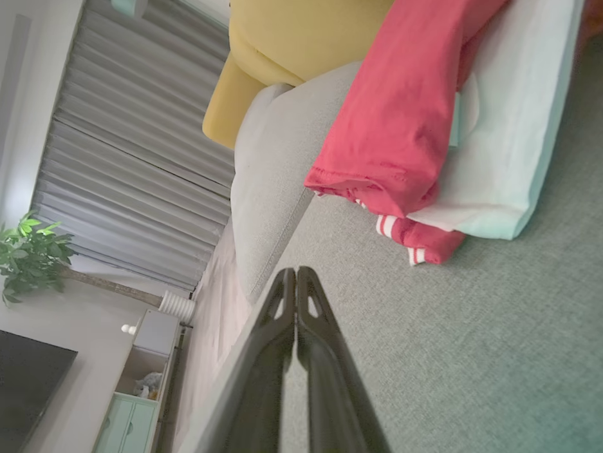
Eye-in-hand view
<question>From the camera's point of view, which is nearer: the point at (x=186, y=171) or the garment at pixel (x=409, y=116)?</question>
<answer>garment at pixel (x=409, y=116)</answer>
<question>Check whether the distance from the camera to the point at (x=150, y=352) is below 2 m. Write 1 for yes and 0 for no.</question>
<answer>0</answer>
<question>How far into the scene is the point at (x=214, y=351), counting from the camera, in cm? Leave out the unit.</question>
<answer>200.5</answer>
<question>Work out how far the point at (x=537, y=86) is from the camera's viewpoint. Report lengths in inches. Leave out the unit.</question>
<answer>5.2</answer>
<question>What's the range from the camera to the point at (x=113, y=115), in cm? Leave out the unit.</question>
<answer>327.3</answer>
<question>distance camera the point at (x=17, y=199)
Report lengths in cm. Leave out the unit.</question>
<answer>331.4</answer>
